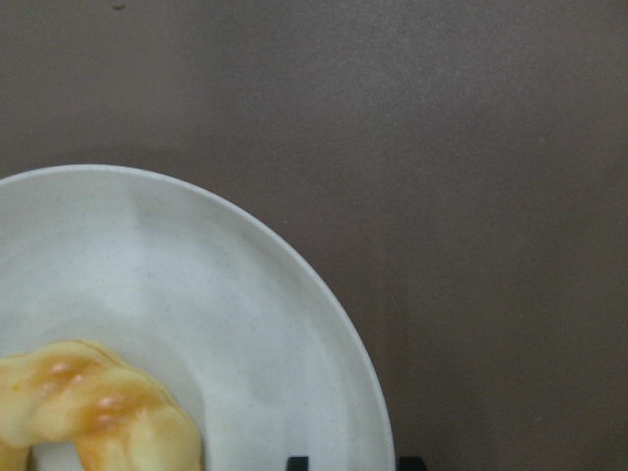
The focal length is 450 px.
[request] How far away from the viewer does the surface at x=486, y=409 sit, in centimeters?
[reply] 14.4
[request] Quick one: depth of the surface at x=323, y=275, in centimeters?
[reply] 14.7
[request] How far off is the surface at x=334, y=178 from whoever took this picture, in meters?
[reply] 0.149
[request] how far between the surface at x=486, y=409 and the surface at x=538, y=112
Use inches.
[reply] 3.8
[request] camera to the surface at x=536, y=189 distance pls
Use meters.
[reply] 0.142
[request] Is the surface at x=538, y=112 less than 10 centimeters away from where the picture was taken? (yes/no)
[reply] No.
